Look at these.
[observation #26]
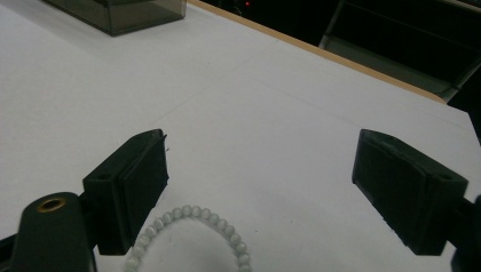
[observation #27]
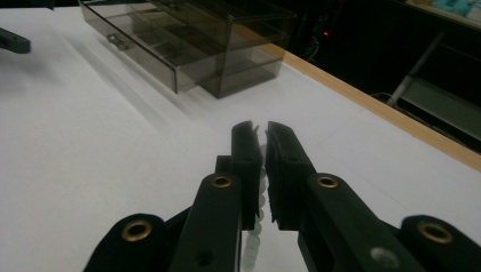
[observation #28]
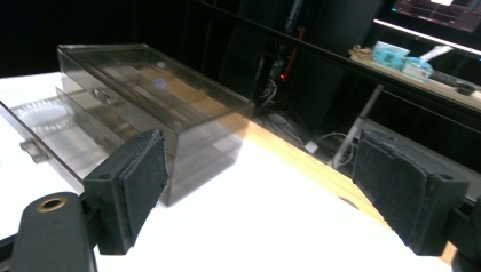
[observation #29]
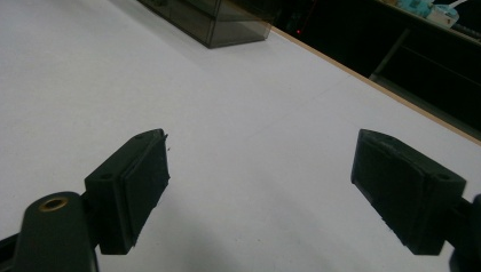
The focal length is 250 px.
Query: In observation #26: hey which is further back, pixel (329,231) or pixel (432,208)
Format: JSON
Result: {"result": "pixel (329,231)"}
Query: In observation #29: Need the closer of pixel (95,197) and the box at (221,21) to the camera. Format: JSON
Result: {"result": "pixel (95,197)"}
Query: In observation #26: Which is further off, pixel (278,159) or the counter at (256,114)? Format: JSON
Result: {"result": "counter at (256,114)"}
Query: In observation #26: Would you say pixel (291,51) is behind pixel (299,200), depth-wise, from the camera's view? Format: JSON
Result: {"result": true}
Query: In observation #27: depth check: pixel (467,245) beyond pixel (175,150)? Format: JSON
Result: {"result": false}
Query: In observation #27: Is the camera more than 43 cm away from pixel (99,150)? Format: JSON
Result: {"result": false}
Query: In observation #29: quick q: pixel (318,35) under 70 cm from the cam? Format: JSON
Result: {"result": false}
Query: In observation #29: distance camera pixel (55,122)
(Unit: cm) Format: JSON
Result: {"result_cm": 15.6}
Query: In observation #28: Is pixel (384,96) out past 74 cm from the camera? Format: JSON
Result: {"result": true}
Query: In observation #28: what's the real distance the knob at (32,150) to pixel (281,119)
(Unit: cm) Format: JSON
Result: {"result_cm": 178.4}
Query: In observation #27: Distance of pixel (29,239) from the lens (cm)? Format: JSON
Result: {"result_cm": 16.9}
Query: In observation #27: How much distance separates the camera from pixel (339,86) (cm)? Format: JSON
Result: {"result_cm": 47.1}
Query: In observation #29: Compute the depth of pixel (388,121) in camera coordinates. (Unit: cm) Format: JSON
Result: {"result_cm": 31.0}
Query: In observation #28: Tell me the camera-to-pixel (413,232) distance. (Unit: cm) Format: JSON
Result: {"result_cm": 7.3}
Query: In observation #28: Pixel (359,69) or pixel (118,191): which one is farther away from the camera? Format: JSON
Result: {"result": "pixel (359,69)"}
